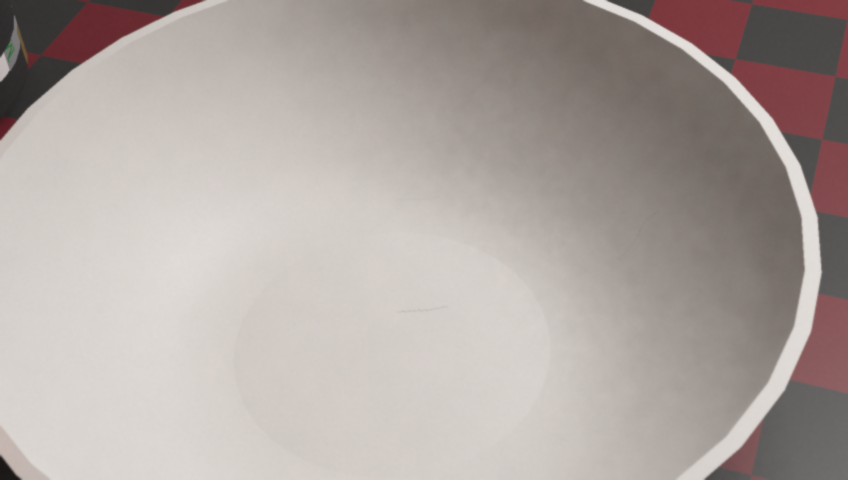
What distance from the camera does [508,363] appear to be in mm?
287

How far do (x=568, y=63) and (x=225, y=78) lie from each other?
0.275ft

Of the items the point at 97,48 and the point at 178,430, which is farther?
the point at 97,48

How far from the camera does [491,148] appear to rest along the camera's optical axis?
12.70 inches

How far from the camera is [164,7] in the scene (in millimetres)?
394

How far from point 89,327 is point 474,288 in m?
0.09

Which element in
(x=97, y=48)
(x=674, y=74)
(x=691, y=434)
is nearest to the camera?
(x=691, y=434)

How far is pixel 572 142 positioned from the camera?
315 mm

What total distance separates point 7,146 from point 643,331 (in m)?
0.14

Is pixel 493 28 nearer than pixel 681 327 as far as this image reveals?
No

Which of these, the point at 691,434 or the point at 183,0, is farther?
the point at 183,0

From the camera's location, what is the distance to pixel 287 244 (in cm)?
31.5

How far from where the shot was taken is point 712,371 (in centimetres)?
25.8

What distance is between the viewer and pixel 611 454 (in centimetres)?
25.9

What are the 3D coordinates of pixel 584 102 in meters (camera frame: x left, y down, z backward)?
(-0.039, -0.033, -0.313)

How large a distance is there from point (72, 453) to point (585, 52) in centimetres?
15.1

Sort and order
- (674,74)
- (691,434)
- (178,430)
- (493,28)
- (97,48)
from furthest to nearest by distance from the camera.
1. (97,48)
2. (493,28)
3. (674,74)
4. (178,430)
5. (691,434)

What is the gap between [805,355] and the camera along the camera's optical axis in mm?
290

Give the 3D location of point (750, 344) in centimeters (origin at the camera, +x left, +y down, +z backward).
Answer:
(-6.3, 2.0, -25.2)

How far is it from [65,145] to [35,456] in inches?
3.49

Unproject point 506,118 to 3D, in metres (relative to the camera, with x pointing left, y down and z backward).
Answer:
(-0.020, -0.030, -0.322)

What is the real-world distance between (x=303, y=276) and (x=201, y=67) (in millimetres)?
57

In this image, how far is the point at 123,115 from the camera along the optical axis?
1.000 ft
